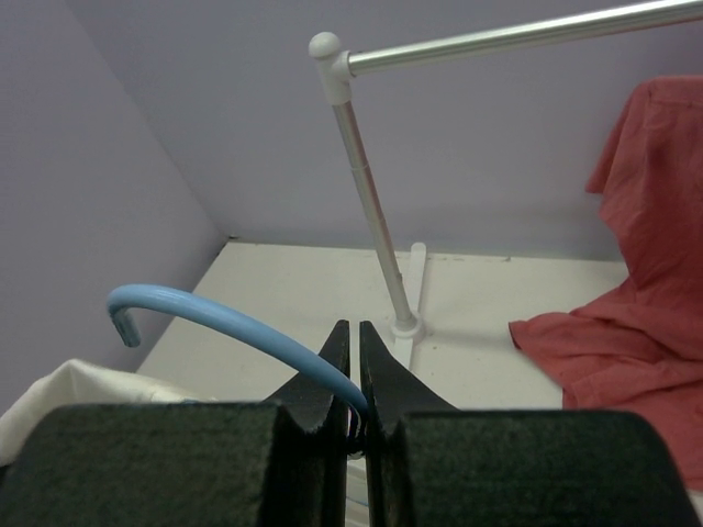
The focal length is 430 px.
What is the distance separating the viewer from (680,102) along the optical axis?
0.447 metres

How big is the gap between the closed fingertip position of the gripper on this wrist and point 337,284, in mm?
708

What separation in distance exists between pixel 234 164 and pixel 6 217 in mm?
395

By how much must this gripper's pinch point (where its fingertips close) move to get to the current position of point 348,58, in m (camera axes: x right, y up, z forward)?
(-0.009, 0.215, 0.252)

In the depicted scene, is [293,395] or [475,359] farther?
[475,359]

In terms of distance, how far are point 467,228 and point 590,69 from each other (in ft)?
1.082

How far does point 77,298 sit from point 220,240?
38.0 cm

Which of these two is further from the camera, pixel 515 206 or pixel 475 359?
pixel 515 206

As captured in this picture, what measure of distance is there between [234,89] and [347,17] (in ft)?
0.852

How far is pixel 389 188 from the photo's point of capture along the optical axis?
79.7cm

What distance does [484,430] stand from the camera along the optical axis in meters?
0.032

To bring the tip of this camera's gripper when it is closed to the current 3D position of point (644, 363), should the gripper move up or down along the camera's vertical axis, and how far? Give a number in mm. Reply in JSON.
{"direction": "down", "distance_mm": 103}

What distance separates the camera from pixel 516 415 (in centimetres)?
3.3

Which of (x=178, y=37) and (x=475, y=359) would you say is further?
(x=178, y=37)

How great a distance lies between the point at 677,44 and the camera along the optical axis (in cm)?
49.1

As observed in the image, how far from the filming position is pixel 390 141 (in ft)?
2.366

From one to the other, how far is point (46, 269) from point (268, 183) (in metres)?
0.425

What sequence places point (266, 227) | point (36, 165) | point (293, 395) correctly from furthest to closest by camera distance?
point (266, 227) > point (36, 165) > point (293, 395)

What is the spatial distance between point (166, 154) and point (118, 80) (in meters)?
0.166

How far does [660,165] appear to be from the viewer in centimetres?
50.0

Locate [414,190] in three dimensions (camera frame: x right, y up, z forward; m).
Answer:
(0.098, 0.144, 0.780)

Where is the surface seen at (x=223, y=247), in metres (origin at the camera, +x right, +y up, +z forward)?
(-0.349, 0.058, 1.102)

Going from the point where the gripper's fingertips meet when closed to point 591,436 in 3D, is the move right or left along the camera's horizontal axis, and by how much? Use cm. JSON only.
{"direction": "right", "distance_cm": 1.9}

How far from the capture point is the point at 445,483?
0.030 meters

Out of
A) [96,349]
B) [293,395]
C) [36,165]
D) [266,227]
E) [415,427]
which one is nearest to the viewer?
[415,427]

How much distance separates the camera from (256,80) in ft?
2.381

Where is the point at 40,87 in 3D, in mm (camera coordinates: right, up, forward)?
(-529, 303, 706)
